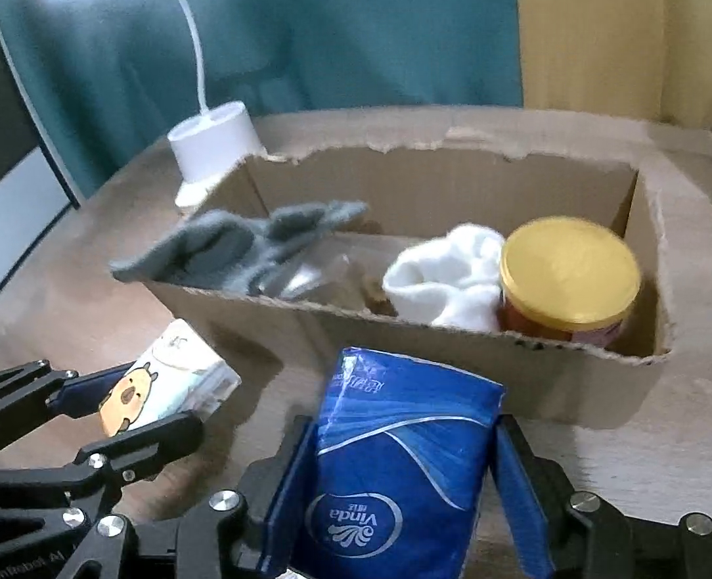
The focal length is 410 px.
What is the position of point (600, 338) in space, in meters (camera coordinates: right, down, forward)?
(0.088, 0.017, 0.126)

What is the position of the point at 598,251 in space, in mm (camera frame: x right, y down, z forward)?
(94, -16, 137)

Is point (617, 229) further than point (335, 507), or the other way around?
point (617, 229)

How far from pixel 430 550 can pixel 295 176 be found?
0.796 ft

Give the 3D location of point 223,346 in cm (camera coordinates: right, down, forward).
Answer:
(-8.4, 3.4, 24.4)

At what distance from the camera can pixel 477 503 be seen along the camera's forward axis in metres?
0.095

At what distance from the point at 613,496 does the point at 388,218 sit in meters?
0.209

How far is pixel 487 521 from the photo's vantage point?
13.9 cm

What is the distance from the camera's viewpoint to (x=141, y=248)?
14.73 inches

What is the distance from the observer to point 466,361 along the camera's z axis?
0.144 metres

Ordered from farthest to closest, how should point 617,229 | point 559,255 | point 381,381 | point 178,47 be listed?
point 178,47, point 617,229, point 559,255, point 381,381

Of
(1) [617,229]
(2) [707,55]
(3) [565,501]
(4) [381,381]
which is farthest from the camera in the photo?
(2) [707,55]

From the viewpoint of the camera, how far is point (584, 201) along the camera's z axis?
0.194m

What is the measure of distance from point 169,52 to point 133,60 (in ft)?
0.287

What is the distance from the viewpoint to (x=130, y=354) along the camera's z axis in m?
0.267

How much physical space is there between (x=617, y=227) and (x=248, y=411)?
0.232 meters

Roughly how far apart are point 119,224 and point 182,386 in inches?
15.08

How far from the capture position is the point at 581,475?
13.8cm

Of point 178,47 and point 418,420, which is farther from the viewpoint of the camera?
point 178,47

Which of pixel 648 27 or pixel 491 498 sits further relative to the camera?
pixel 648 27

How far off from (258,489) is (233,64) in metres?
0.576

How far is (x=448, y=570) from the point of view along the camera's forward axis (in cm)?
8.3

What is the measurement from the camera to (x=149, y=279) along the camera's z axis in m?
0.196
